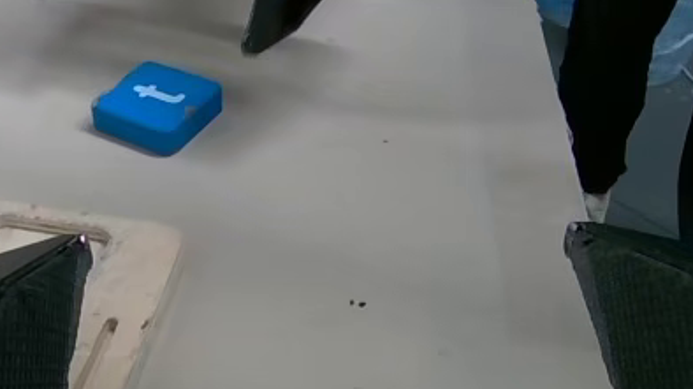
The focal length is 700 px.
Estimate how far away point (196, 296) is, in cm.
17.4
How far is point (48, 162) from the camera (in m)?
0.209
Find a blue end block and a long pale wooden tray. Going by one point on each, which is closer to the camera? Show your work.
Blue end block: pixel (157, 108), depth ≈ 21.4 cm
Long pale wooden tray: pixel (131, 280), depth ≈ 17.2 cm
Comparison: 17.2 < 21.4
Answer: long pale wooden tray
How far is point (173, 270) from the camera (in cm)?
17.6
